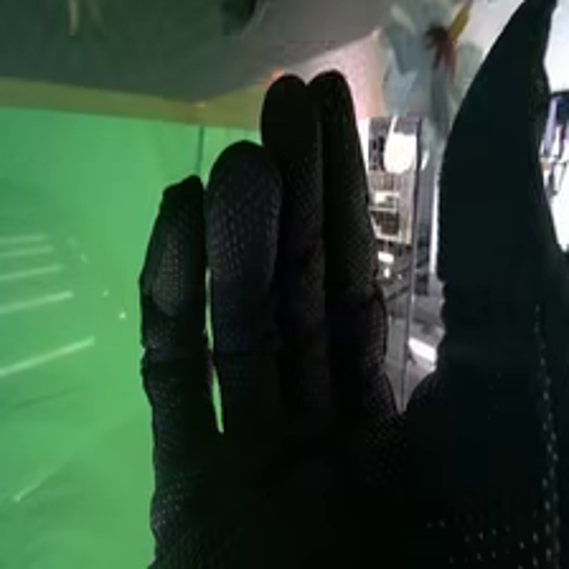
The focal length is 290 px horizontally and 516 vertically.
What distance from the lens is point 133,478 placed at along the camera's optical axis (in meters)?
1.193

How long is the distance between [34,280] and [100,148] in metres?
0.313

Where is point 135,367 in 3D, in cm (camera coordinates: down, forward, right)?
(19.0, 114.2, -60.5)

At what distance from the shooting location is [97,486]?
111.3 centimetres

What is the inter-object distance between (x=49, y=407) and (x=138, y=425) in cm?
29.9

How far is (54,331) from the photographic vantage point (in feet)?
3.143

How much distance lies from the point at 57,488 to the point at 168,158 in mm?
795

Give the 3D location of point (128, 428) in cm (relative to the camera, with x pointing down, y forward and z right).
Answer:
(33.2, 115.6, -64.5)

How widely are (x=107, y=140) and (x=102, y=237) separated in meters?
0.193

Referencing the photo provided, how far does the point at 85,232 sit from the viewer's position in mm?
982

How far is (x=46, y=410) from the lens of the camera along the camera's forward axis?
976 mm

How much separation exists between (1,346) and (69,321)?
17.0 centimetres

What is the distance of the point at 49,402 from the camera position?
977mm

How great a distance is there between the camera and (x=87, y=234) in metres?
0.988

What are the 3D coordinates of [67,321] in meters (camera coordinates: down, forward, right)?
(0.075, 0.978, -0.756)

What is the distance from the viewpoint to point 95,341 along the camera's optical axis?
3.407 ft

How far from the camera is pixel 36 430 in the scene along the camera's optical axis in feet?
3.172

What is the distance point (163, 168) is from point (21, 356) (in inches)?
22.62
